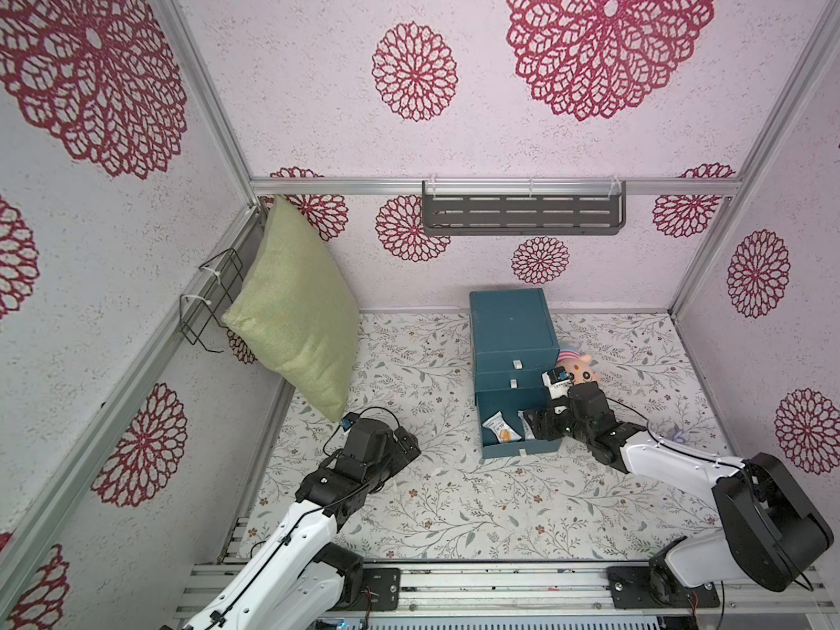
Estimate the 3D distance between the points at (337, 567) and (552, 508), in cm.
45.2
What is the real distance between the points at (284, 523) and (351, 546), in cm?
34.3
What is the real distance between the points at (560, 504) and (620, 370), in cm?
43.4
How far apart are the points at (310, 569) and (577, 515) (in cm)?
53.7
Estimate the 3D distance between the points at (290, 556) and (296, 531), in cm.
3.1
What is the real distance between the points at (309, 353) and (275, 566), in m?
0.483
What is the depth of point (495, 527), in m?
0.835
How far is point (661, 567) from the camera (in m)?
0.666
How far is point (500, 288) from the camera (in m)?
1.228
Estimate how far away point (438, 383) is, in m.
1.073
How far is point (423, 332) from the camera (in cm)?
119.7
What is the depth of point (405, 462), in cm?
72.8
